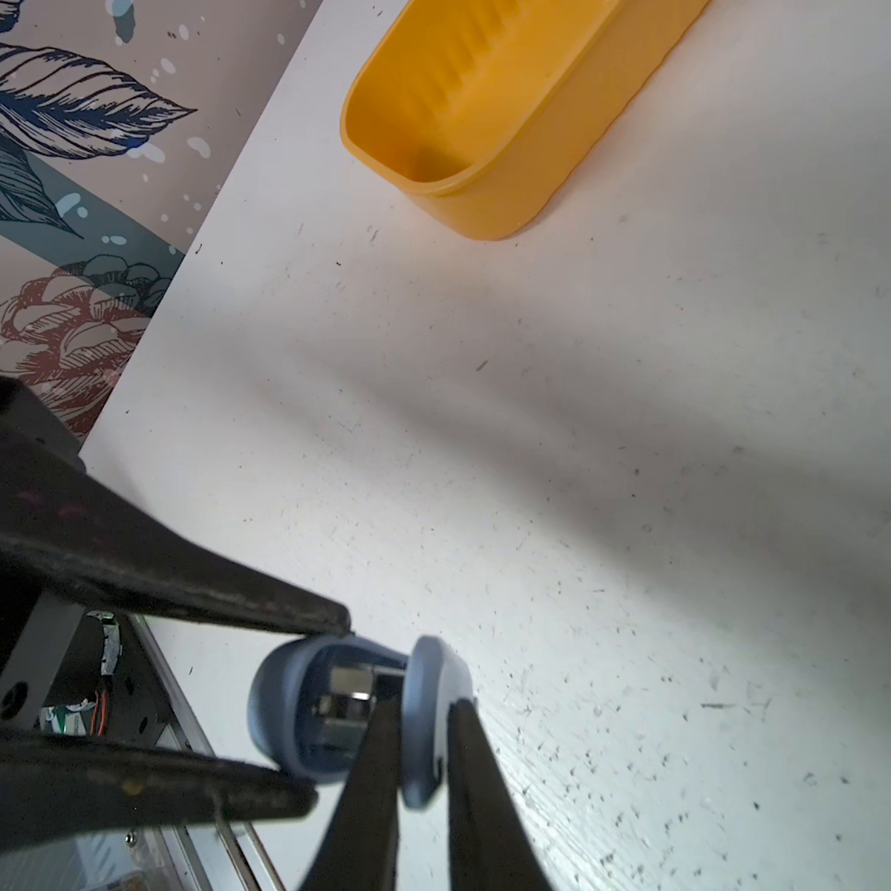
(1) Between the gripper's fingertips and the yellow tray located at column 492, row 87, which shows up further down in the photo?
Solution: the gripper's fingertips
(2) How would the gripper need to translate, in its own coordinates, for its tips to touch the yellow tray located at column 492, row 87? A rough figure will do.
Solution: 6 cm to the right, 14 cm up and 37 cm forward
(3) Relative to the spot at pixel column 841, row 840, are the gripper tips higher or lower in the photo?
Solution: higher
